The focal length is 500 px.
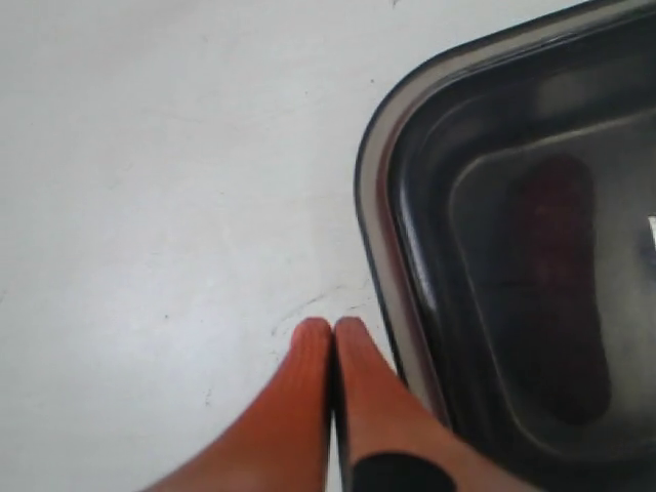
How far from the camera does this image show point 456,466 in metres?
0.063

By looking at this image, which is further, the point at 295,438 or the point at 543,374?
the point at 543,374

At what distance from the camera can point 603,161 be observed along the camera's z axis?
0.643 feet

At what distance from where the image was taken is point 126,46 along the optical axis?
263 millimetres

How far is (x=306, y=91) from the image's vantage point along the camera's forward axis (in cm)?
23.6

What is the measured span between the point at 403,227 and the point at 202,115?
0.457ft

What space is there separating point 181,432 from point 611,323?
0.184m

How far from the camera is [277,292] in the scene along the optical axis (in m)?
0.226

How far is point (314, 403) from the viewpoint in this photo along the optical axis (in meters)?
0.080

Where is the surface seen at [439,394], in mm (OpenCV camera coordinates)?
(32, 48, 142)

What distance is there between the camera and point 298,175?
0.757 ft

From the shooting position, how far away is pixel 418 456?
0.066 meters

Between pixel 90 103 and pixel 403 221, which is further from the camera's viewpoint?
pixel 90 103

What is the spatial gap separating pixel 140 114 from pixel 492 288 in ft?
0.611

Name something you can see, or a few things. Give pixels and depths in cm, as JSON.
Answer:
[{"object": "sausage", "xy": [559, 278], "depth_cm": 19.5}]

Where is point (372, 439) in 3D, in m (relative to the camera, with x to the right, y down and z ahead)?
(0.006, 0.030, 0.070)

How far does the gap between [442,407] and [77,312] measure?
0.188 m

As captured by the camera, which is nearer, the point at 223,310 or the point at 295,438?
the point at 295,438
